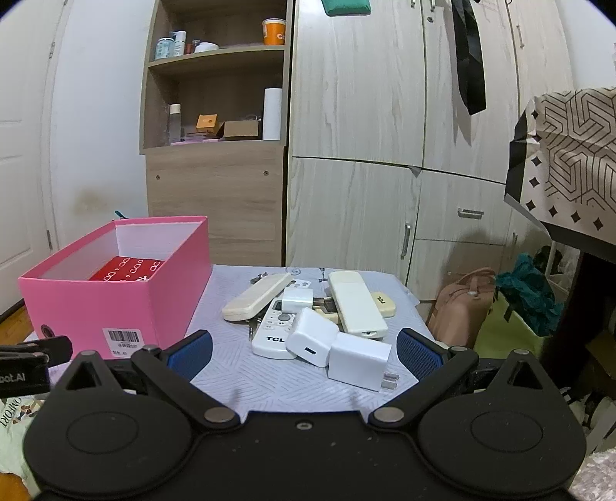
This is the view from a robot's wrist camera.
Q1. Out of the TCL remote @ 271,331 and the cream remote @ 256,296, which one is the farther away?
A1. The cream remote.

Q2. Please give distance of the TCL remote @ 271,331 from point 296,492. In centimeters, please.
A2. 31.0 cm.

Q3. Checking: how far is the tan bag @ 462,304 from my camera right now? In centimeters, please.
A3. 76.5 cm.

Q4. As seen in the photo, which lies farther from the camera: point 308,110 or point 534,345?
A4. Point 308,110.

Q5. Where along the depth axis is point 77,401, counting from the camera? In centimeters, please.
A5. 4.9 cm.

